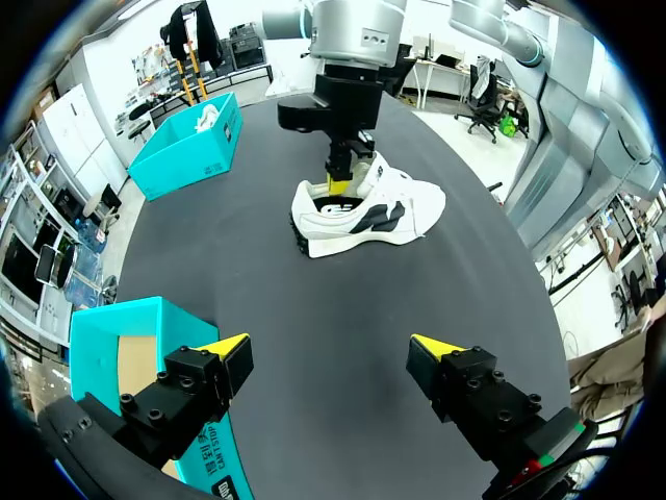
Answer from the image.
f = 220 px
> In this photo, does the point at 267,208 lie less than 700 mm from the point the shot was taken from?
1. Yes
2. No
1
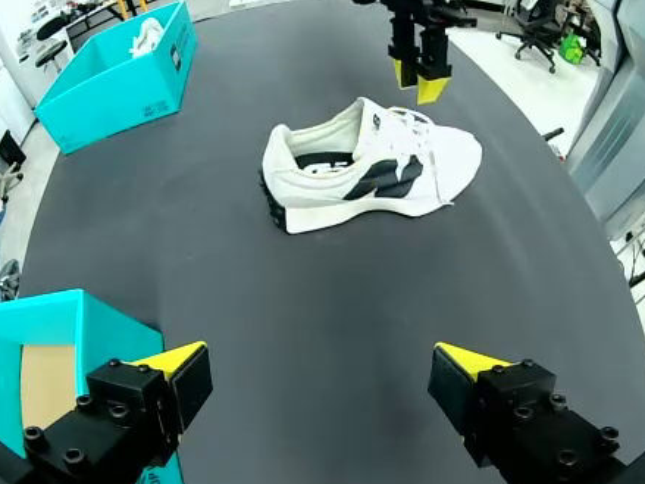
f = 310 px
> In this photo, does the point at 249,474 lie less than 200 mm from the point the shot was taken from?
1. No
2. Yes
1
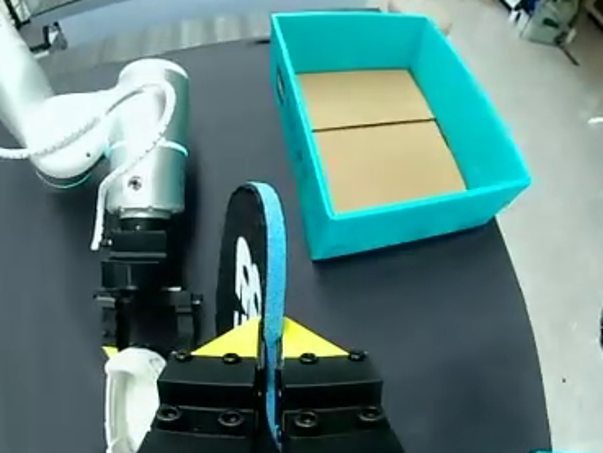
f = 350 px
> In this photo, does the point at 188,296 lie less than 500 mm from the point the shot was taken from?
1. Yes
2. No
1
